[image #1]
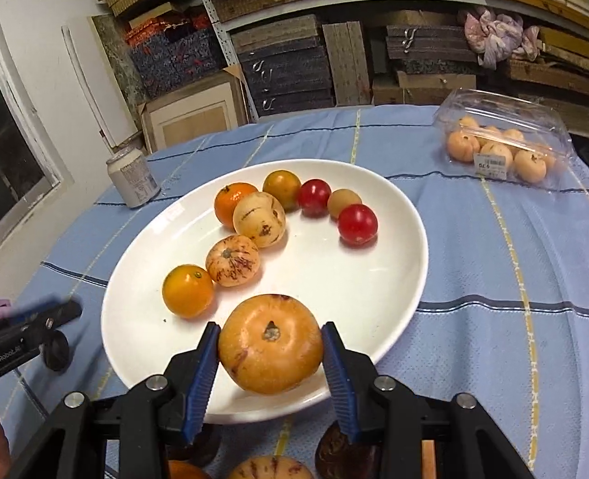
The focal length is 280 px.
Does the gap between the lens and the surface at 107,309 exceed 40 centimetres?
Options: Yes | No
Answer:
No
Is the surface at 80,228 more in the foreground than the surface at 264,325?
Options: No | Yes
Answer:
No
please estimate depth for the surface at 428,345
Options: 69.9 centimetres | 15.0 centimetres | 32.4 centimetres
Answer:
15.0 centimetres
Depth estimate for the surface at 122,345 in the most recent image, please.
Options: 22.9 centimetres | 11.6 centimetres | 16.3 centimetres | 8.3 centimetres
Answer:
16.3 centimetres
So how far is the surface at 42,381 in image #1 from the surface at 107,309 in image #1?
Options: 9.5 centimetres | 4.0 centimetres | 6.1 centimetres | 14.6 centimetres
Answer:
14.6 centimetres
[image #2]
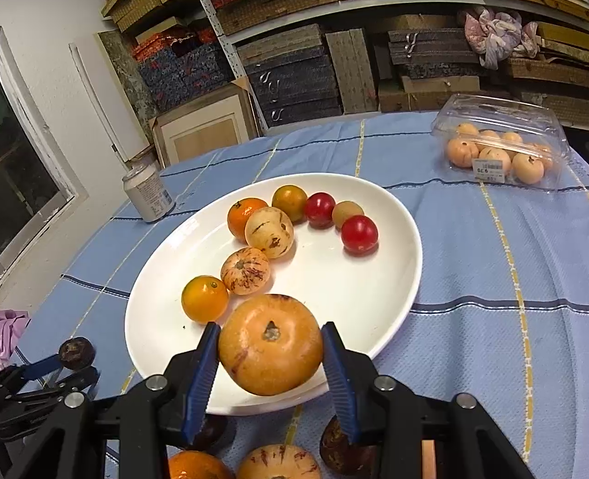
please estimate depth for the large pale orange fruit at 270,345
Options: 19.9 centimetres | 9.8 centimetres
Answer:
9.8 centimetres
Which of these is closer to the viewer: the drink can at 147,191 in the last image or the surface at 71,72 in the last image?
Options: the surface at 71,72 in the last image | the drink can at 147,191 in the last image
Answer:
the drink can at 147,191 in the last image
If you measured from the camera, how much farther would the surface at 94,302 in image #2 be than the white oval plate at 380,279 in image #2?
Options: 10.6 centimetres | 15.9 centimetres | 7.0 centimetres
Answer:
10.6 centimetres
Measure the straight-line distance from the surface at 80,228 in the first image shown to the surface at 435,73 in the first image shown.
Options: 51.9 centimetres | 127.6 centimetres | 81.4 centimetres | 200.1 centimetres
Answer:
127.6 centimetres
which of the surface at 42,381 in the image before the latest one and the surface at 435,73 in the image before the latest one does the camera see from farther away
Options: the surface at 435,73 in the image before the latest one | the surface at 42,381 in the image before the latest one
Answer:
the surface at 435,73 in the image before the latest one
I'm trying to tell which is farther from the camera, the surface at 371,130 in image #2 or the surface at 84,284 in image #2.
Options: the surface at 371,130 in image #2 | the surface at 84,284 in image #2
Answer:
the surface at 371,130 in image #2
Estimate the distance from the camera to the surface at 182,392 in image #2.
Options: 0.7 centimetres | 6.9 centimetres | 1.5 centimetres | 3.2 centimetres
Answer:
6.9 centimetres
